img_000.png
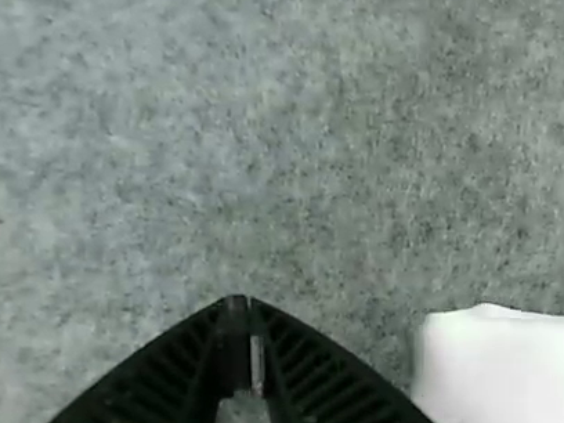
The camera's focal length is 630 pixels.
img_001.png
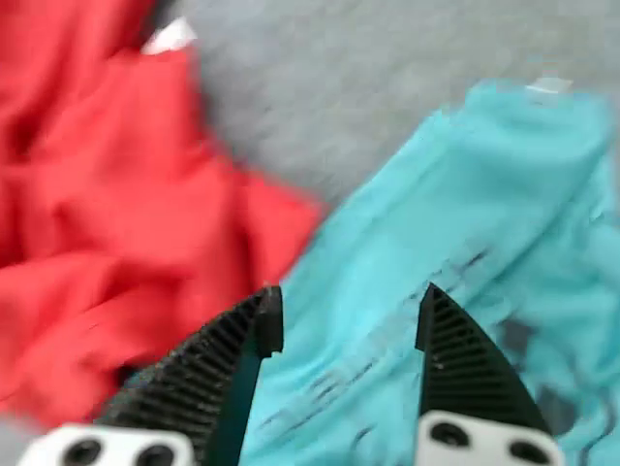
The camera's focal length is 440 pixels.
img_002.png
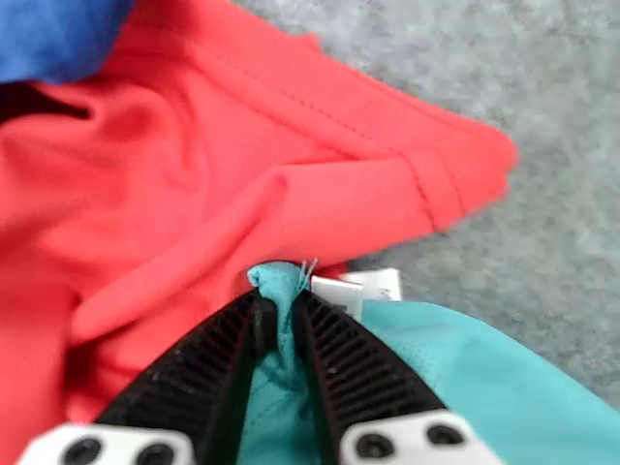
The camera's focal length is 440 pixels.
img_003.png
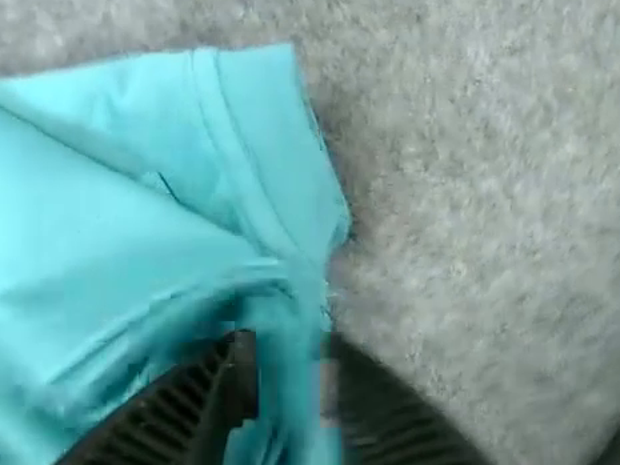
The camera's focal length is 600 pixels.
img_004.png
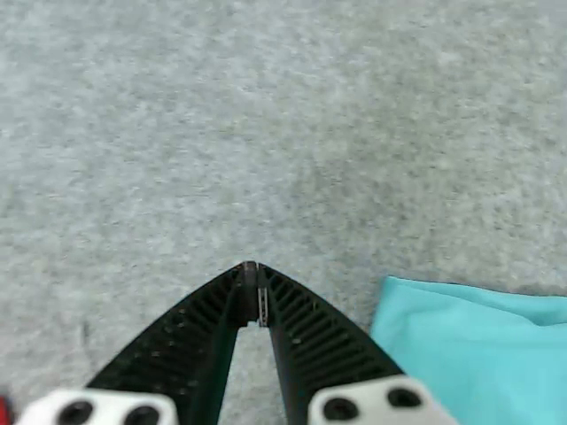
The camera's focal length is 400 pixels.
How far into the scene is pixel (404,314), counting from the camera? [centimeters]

about 22.8 cm

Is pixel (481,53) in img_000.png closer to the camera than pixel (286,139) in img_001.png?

yes

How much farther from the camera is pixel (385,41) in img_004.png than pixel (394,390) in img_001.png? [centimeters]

4.1 cm

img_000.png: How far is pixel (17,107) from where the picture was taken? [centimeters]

about 12.8 cm

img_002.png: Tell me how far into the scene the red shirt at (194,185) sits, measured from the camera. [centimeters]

about 11.9 cm

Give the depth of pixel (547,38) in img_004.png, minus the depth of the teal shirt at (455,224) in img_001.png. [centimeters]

4.7 cm

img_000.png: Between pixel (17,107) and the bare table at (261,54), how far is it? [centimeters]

about 5.2 cm

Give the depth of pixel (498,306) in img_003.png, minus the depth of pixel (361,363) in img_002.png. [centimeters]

10.9 cm

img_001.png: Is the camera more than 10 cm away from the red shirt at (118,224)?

yes

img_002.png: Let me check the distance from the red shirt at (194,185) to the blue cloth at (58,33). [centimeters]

about 5.0 cm

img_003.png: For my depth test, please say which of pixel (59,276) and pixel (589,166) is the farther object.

pixel (589,166)

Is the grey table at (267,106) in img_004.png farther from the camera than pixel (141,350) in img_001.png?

yes

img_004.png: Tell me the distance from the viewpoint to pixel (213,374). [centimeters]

about 8.8 cm

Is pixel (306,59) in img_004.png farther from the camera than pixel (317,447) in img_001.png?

yes

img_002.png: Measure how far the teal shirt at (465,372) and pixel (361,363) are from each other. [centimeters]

about 4.4 cm

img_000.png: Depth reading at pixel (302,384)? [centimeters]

about 10.2 cm

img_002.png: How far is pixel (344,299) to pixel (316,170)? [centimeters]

about 3.6 cm

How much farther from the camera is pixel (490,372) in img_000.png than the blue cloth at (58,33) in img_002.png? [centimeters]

6.7 cm

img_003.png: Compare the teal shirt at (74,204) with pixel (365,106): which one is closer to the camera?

the teal shirt at (74,204)

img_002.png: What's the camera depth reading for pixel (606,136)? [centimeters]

about 12.3 cm

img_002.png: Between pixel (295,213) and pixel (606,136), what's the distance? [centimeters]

about 9.0 cm

